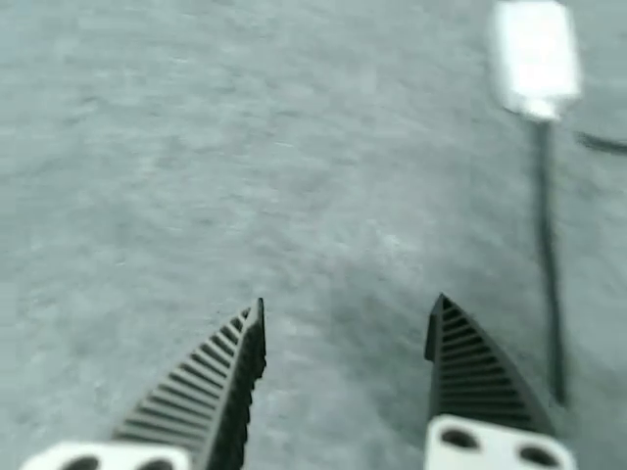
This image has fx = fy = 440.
Input: The spot at pixel (599,410) — depth, in mm? No need to be exact. Format: JSON
Output: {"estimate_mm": 162}
Input: I'm checking: the spot at pixel (393,343) further than 90 millimeters from the camera? Format: JSON
Output: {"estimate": true}
Input: Depth reading at the socket at (534,54), in mm? No need to be exact. Format: JSON
Output: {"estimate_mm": 184}
Input: Has the spot at pixel (213,226) got more than 70 millimeters of space between it and the camera? Format: JSON
Output: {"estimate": true}
